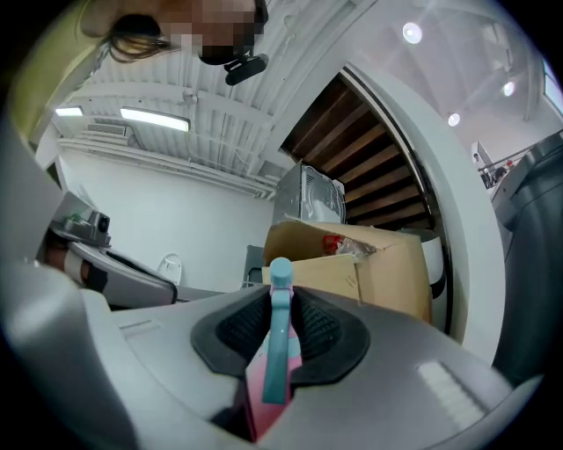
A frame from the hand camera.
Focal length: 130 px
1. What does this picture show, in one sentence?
It shows a fisheye view of a gripper holding a pink and teal object in a white room with a high ceiling.
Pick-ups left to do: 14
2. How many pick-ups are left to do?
There are 14 pick-ups left to do.
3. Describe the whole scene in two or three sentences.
A wide-angle camera looks out over a grey gripper with dark pads, which has a pink and teal object between its jaws. Behind it are an open cardboard box and a white wall, under a high white ceiling with exposed beams and bright lights. Part of a person, with the face pixelated, can be seen at the top left.
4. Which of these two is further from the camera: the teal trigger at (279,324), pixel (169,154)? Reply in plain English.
Of the two, the teal trigger at (279,324) and pixel (169,154), the farther is pixel (169,154).
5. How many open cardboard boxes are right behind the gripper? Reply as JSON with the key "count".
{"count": 1}
